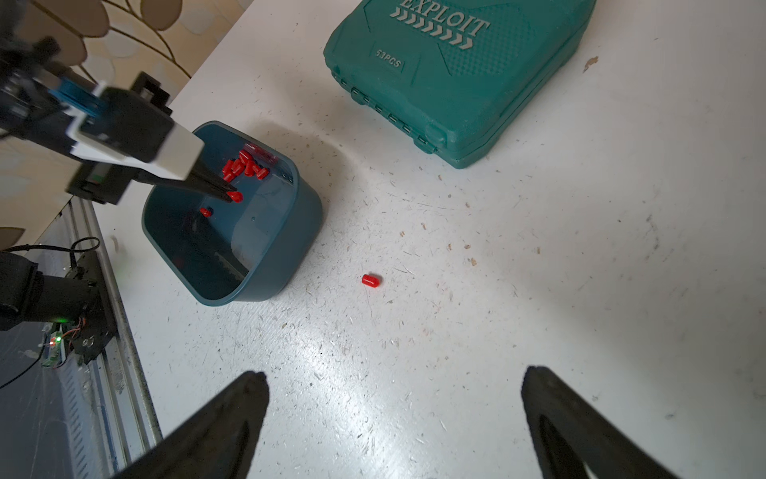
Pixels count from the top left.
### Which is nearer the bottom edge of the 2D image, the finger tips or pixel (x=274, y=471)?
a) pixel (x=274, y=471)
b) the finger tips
a) pixel (x=274, y=471)

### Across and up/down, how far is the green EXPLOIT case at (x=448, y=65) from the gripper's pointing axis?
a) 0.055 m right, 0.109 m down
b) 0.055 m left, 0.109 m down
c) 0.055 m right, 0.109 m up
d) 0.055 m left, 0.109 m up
c) 0.055 m right, 0.109 m up

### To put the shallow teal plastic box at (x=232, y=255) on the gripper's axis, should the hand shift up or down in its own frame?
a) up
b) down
b) down

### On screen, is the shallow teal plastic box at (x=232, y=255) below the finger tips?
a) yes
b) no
b) no

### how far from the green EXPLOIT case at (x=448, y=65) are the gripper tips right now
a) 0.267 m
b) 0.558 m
a) 0.267 m

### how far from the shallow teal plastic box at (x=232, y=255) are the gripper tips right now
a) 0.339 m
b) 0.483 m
a) 0.339 m

